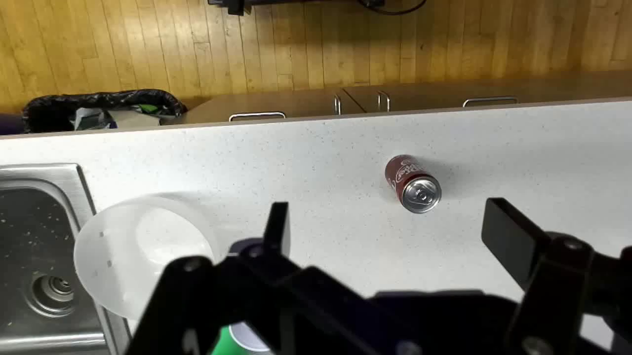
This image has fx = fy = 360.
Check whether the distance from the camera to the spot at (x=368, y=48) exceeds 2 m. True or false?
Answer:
false
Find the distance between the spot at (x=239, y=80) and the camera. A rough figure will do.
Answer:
1.3 m
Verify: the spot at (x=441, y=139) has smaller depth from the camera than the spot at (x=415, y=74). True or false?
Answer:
true
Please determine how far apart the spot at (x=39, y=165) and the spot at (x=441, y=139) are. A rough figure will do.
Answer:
0.6 m
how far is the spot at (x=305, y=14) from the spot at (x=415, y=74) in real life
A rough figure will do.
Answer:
0.5 m
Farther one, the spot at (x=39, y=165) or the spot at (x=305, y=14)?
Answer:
the spot at (x=305, y=14)
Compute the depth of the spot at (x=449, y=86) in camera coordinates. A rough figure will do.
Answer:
1.2 m
